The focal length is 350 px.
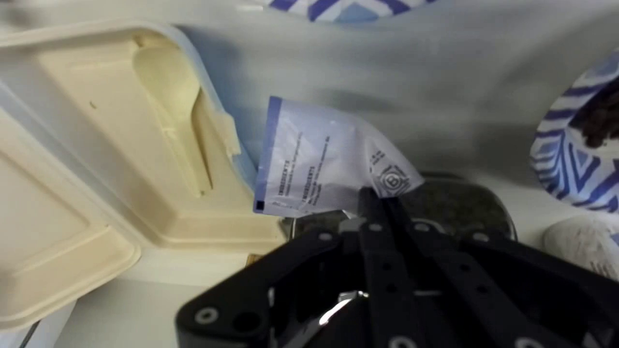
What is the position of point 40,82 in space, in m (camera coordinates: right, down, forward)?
(-0.170, -0.058, 0.223)

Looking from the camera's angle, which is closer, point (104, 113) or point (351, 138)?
point (351, 138)

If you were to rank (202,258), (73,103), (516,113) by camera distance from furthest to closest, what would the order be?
(202,258)
(73,103)
(516,113)

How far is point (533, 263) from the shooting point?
0.347 ft

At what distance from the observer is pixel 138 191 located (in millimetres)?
306

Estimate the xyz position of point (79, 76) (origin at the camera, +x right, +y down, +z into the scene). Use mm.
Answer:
(-148, -63, 225)

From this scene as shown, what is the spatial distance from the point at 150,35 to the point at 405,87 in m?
0.143

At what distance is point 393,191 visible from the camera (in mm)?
167

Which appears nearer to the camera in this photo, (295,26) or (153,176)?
(295,26)

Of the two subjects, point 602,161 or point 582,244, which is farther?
point 582,244

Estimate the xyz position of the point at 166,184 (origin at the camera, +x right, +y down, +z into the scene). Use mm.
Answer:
(-128, 8, 312)

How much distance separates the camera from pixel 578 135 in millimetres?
220

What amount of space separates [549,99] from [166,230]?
1.055 ft

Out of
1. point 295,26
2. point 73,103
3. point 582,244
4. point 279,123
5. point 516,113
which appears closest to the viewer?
point 279,123

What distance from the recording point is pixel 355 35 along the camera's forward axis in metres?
0.190

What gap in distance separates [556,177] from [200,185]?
25.2cm

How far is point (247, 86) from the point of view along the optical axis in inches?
8.82

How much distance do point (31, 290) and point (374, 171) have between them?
13.50 inches

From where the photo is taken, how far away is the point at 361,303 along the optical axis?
0.092m

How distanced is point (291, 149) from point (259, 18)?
0.249ft

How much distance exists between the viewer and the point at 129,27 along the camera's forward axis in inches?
6.59

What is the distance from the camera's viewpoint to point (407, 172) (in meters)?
0.162

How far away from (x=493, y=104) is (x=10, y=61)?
28.5 cm
